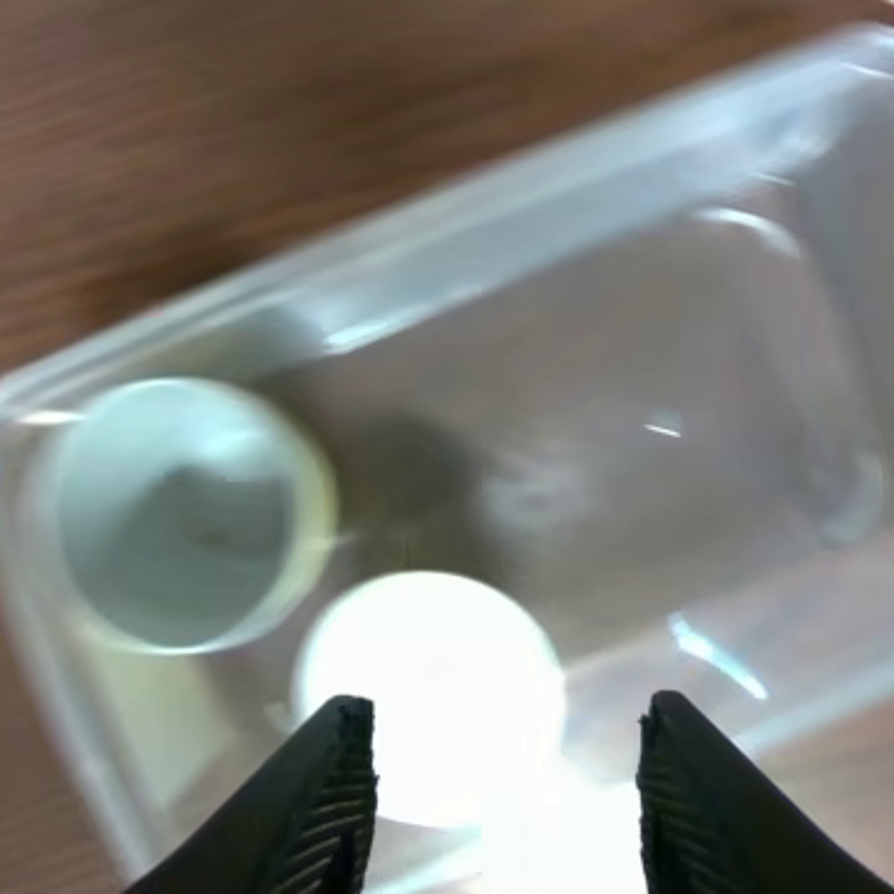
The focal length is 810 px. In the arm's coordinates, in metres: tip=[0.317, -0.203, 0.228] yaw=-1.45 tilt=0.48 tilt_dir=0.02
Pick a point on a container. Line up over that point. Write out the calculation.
Container: pixel (684, 381)
Spot straight below the gripper: (458, 570)
Error right in the image: about 0.094 m
Error up in the image: about 0.068 m
Image right, in the arm's axes = (cos(yaw), sin(yaw)) = (cos(-1.45), sin(-1.45)) = (0.121, -0.993)
Image up, in the arm's axes = (-sin(yaw), cos(yaw)) = (0.993, 0.121)
Move = error right * image right + error up * image up = 0.094 * (0.121, -0.993) + 0.068 * (0.993, 0.121) = (0.079, -0.085) m
New position = tip + move = (0.317, -0.203) + (0.079, -0.085) = (0.396, -0.288) m
Length of the move = sqrt(0.079^2 + (-0.085)^2) = 0.116 m
Lined up to begin with (within 0.02 m)? 0.116 >= 0.02, so no
